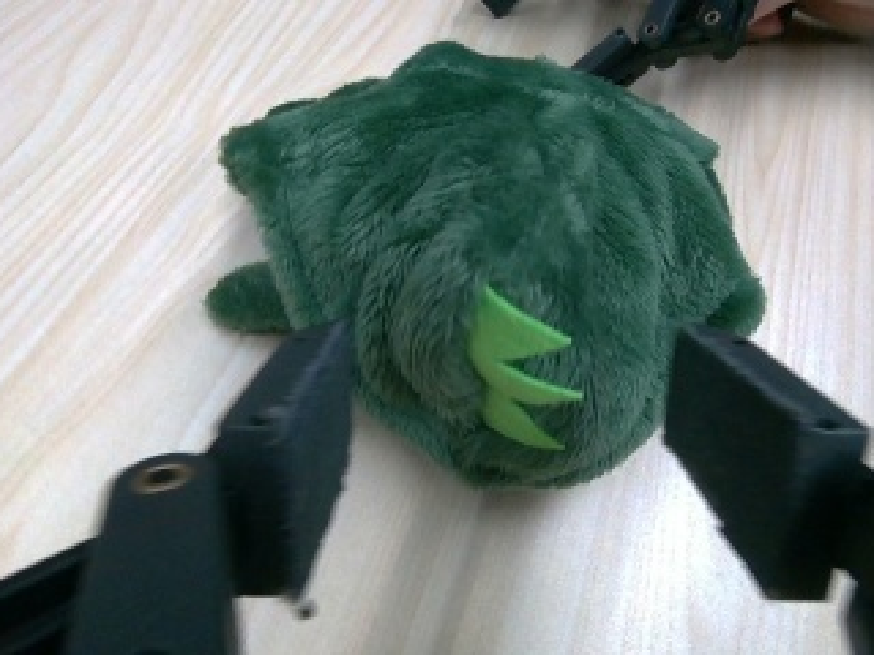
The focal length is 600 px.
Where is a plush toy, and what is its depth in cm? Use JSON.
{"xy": [495, 233], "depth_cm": 13.0}
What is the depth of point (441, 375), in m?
0.137
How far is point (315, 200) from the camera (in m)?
0.157
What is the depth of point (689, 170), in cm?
14.8
